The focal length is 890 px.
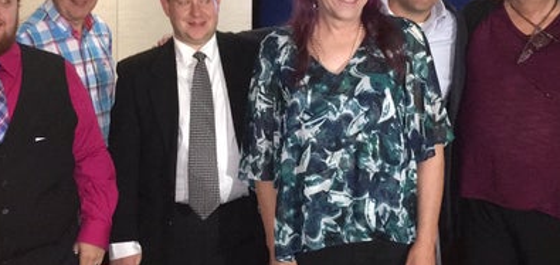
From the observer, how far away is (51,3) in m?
3.25

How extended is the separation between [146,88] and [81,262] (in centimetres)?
56

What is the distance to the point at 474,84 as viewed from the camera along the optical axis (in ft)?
8.87

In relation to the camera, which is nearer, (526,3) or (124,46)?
(526,3)

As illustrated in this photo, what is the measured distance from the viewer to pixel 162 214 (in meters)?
2.66

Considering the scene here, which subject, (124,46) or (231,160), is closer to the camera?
(231,160)

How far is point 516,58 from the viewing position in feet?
8.58

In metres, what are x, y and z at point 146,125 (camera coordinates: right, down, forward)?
(-0.40, -0.02, 2.67)

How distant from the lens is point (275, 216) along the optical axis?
2.36 m

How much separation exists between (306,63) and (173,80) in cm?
55

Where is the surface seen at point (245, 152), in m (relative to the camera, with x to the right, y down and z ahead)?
(-0.09, 0.05, 2.41)

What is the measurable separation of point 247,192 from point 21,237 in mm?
709

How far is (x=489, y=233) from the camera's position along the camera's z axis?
2667 mm

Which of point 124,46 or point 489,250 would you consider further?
point 124,46

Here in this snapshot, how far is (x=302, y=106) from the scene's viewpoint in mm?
2271

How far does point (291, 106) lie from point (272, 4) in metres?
2.92

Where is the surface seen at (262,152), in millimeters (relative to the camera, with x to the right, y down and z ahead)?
(-45, 52, 2363)

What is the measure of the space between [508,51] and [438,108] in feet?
1.47

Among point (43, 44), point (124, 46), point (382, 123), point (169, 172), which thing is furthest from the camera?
point (124, 46)

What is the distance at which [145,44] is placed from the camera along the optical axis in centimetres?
539

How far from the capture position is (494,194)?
2632mm

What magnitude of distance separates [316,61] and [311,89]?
0.08 m

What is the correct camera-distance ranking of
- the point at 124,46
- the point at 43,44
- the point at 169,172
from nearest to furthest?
the point at 169,172 → the point at 43,44 → the point at 124,46
